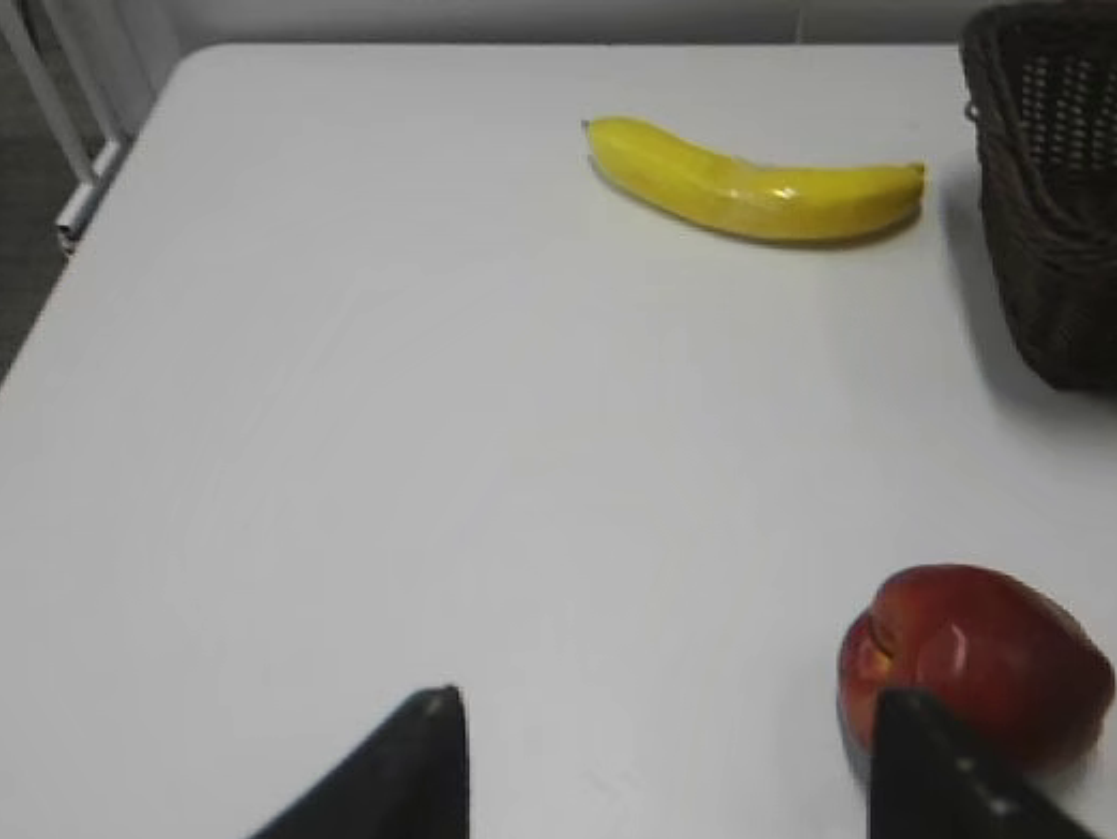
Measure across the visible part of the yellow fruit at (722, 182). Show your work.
Actual size ~ 16.9 cm
Endpoints: (597, 163), (912, 213)
Size in pixels = sqrt((912 - 597)**2 + (213 - 163)**2) = 319 px
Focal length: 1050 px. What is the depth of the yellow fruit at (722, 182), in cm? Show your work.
Distance from the camera = focal length * actual size / size in pixels = 1050 * 16.9 / 319 = 55.6 cm
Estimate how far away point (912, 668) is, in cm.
33.3
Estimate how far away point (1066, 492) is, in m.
0.446
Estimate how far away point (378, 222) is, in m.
0.561
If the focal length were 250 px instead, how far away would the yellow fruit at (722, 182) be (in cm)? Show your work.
Distance from the camera = focal length * actual size / size in pixels = 250 * 16.9 / 319 = 13.2 cm
